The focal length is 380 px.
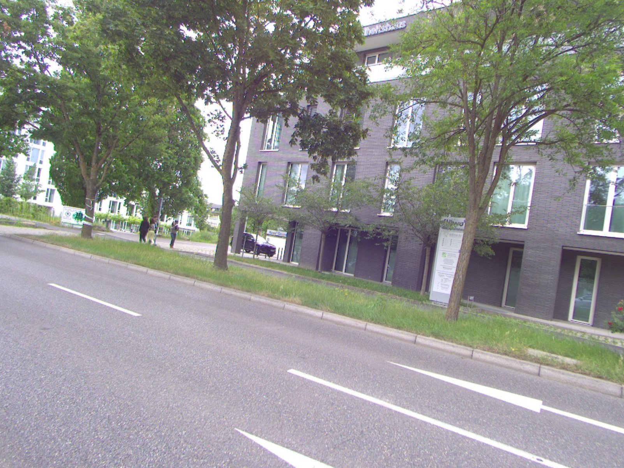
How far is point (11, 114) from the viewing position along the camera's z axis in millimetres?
17122

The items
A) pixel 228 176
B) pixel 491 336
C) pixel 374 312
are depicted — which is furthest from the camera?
pixel 228 176

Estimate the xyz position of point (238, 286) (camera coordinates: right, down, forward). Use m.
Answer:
(-1.83, 1.28, 9.72)

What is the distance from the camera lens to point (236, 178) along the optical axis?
13.4 meters

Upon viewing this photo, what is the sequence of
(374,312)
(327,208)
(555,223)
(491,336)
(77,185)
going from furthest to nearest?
(77,185) → (327,208) → (555,223) → (374,312) → (491,336)

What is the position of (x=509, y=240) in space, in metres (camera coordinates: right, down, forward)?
(8.49, 0.26, 16.16)

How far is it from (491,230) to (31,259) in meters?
14.4

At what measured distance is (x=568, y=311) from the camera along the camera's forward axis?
15394 millimetres

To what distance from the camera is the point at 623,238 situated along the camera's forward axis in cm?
1343

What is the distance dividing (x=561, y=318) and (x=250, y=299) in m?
13.6

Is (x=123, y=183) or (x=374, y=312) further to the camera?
(x=123, y=183)

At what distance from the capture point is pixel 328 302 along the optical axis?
8.56m

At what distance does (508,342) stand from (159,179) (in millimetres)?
33240

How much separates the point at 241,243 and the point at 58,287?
18997 mm

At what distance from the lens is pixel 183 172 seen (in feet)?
120

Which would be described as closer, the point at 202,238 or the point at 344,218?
the point at 344,218

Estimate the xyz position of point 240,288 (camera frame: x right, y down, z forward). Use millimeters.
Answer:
(-1746, 1299, 9582)

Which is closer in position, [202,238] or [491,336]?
[491,336]

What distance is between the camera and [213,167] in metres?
12.3

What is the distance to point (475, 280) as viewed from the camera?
58.3ft

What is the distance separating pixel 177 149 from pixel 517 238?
28687mm

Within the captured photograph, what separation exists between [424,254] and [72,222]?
25677 millimetres

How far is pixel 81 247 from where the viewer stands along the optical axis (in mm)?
14136
